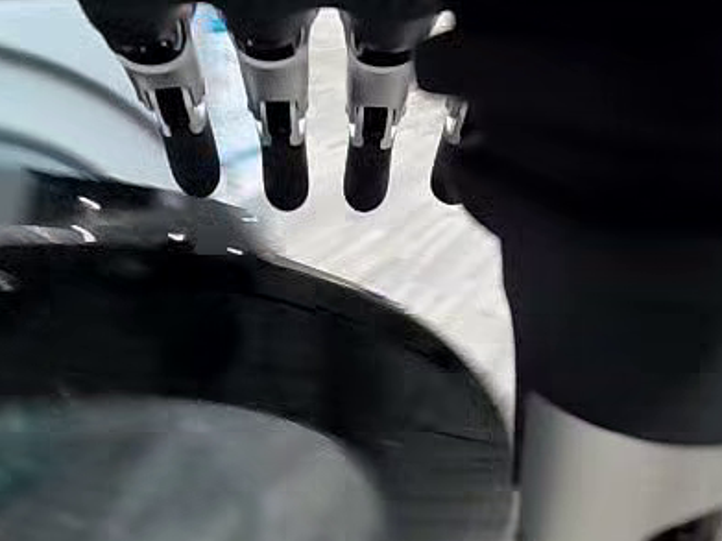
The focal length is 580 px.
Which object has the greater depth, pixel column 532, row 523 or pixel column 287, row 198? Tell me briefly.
Probably pixel column 287, row 198.

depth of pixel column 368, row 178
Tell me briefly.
Maybe 7.1 in.

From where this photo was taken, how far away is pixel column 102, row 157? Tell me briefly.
Roughly 12.8 in.

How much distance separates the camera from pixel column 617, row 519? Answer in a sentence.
I'd estimate 3.1 in.

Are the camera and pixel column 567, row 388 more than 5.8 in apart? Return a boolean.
False

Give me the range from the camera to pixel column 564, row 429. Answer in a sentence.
It's about 3.0 in away.

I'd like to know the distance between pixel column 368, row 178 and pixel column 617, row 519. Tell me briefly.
approx 4.9 in

